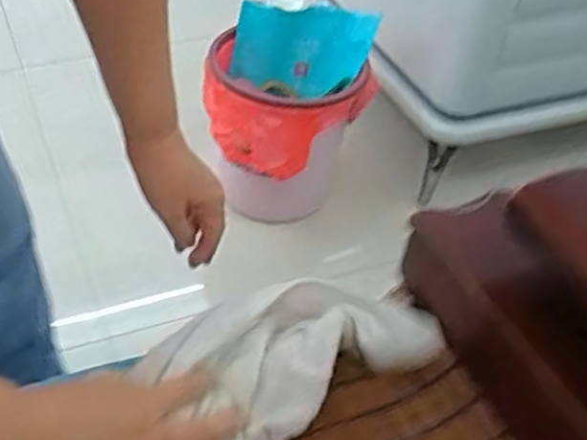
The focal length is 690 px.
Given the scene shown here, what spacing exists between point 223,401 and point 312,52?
0.90m

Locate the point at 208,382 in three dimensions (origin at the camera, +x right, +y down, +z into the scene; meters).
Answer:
(-0.065, 0.120, 0.502)

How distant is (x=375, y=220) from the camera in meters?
1.71

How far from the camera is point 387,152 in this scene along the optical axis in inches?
65.75

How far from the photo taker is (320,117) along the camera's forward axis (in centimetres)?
120.0

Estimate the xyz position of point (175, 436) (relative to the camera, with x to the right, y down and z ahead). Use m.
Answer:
(-0.083, 0.149, 0.461)

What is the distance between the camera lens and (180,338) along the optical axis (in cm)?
51.2

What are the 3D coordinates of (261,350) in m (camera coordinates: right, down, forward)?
(-0.028, 0.103, 0.540)

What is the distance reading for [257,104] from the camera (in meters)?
1.13

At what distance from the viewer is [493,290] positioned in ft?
1.71

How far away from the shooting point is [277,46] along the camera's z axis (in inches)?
51.17

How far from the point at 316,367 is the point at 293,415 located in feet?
0.15

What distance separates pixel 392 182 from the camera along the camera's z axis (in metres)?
1.66

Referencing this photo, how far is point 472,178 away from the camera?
1.39 meters
